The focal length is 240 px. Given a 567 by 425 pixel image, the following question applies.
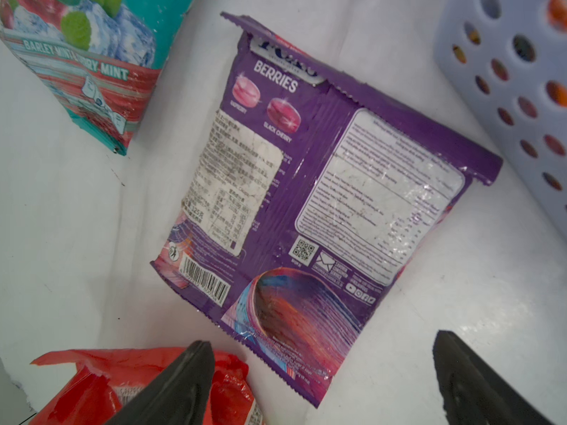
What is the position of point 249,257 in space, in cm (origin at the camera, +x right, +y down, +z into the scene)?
(-1.6, 2.2, 12.5)

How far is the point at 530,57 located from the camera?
0.196 feet

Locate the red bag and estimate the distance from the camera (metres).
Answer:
[104,386], 0.153 metres

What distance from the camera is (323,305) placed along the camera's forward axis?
0.373ft

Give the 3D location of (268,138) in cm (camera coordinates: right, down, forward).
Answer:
(-0.6, -3.2, 11.2)

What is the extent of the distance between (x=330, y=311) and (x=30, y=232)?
25.7cm

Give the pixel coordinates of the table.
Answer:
(49,220)

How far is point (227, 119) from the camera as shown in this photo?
119 millimetres

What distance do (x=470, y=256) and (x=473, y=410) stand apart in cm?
7.2

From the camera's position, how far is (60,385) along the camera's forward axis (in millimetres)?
243

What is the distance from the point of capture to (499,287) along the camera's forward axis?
0.11 metres

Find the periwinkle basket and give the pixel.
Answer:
(546, 110)

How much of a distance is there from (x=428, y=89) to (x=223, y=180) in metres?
0.11

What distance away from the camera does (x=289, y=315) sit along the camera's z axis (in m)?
0.12

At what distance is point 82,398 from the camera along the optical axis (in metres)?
0.15

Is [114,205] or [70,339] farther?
[70,339]

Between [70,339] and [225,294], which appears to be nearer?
[225,294]

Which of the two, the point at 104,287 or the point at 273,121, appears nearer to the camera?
the point at 273,121

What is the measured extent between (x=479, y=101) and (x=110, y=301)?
267mm

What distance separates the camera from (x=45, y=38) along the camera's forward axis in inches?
6.01
